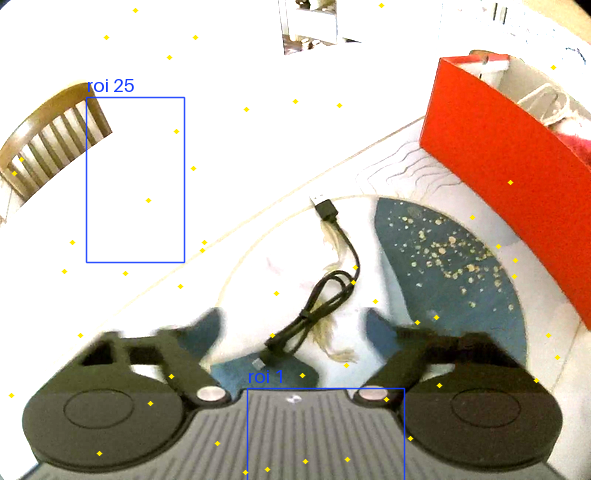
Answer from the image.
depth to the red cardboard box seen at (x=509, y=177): 17.3 cm
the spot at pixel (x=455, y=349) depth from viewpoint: 7.8 cm
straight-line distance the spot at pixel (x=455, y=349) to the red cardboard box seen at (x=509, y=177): 18.2 cm
